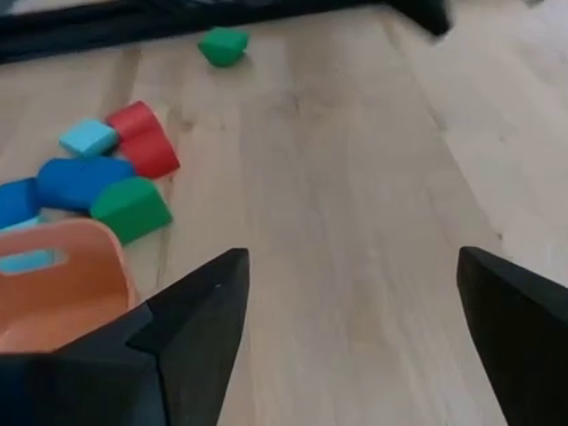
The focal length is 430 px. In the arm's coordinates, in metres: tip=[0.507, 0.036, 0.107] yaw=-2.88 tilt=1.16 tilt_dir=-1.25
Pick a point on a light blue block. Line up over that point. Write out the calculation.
Light blue block: at (25, 263)
Where the gripper would land: (375, 409)
Offset right in the picture ≈ -0.156 m
Offset up in the picture ≈ 0.054 m
Picture right, in the arm's axes = (cos(yaw), sin(yaw)) = (cos(-2.88), sin(-2.88)) = (-0.966, -0.259)
Picture up, in the arm's axes = (-sin(yaw), cos(yaw)) = (0.259, -0.966)
Move = offset right × picture right + offset up × picture up = -0.156 × (-0.966, -0.259) + 0.054 × (0.259, -0.966) = (0.165, -0.012) m
Goal = tip + move = (0.507, 0.036) + (0.165, -0.012) = (0.672, 0.024) m
Distance to move = √(0.165² + (-0.012)²) = 0.165 m
Lined up to begin with (within 0.02 m)? 0.165 ≥ 0.02, so no
